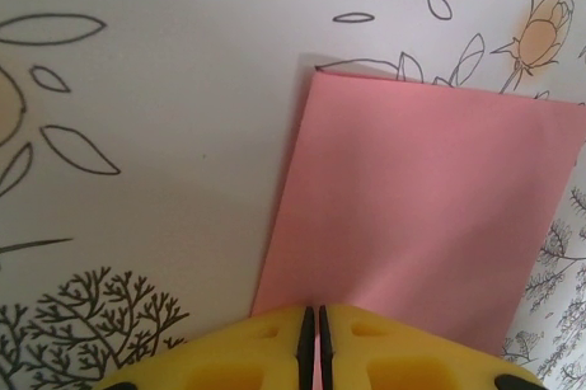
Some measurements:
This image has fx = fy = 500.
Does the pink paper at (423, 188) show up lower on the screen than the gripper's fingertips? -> No.
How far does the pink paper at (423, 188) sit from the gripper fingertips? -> 3.4 cm.
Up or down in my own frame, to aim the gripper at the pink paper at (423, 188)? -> Up.
